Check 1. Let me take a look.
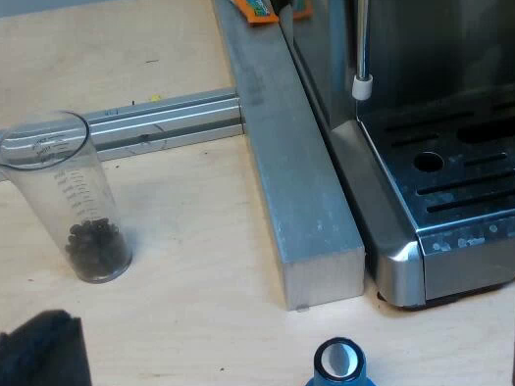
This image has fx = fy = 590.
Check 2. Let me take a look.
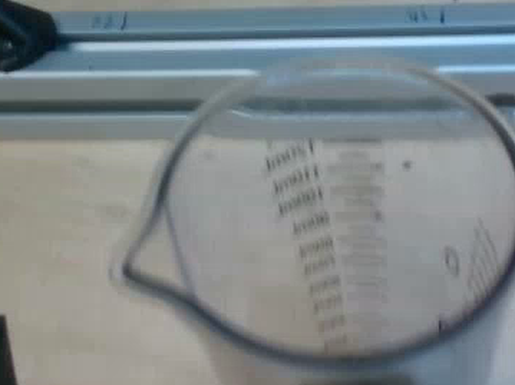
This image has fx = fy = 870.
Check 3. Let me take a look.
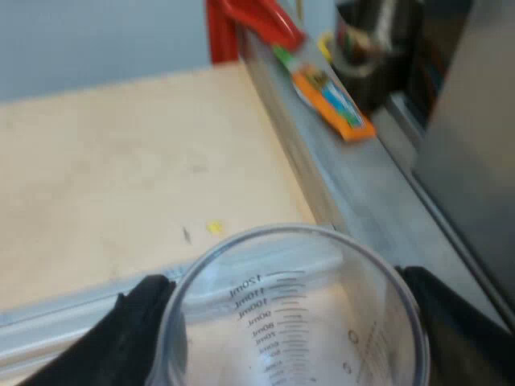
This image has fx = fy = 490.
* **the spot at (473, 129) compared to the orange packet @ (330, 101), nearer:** The spot at (473, 129)
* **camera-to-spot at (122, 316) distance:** 9 cm
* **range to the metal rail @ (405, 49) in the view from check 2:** 26 cm
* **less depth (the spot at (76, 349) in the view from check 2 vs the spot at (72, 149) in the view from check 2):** The spot at (76, 349) in the view from check 2
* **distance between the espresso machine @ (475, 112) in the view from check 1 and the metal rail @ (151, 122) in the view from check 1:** 25 cm
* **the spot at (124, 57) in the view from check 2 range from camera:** 27 cm
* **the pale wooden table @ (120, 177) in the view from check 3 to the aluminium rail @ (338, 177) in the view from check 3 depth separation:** 8 cm
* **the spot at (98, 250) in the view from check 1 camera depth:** 39 cm
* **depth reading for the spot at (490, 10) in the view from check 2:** 26 cm
